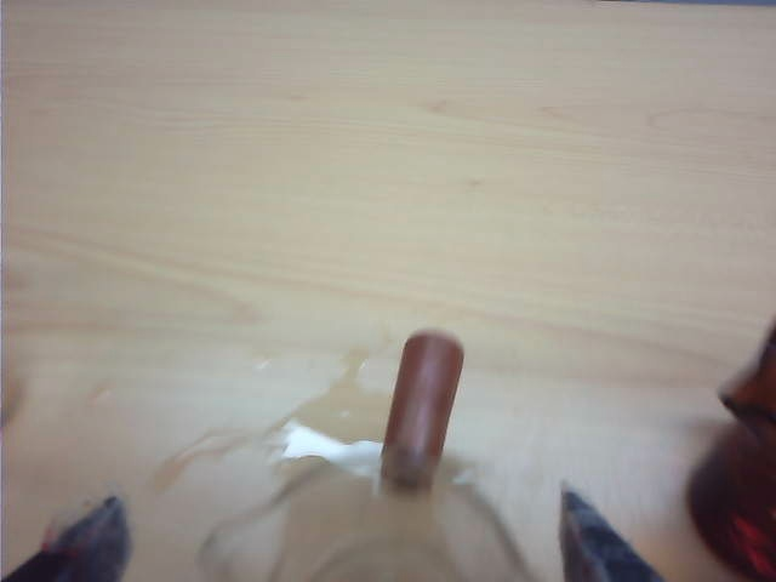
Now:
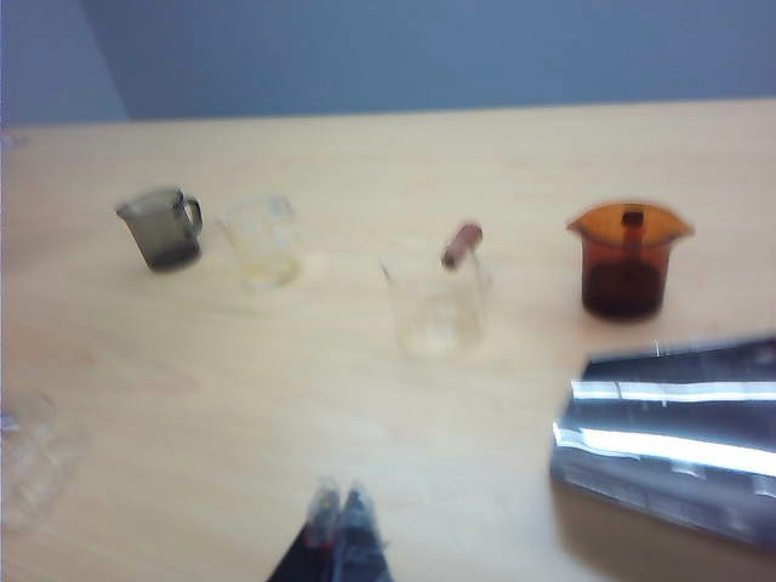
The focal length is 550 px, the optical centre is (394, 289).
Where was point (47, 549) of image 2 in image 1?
out of view
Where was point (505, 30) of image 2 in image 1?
out of view
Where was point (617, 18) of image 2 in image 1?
out of view
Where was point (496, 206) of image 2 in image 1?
[451, 249]
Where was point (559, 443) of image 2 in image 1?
out of view
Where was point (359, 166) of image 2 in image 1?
[169, 130]
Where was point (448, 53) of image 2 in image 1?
out of view
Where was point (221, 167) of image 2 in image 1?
out of view
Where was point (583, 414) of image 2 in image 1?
out of view
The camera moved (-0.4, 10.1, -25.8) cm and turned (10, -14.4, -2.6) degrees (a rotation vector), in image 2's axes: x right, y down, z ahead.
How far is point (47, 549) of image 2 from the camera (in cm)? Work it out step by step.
In image 1: out of view, so can't triangulate
Depth ≈ 27.0 cm
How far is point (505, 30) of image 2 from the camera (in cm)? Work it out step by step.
In image 1: out of view, so can't triangulate
Depth ≈ 147.0 cm
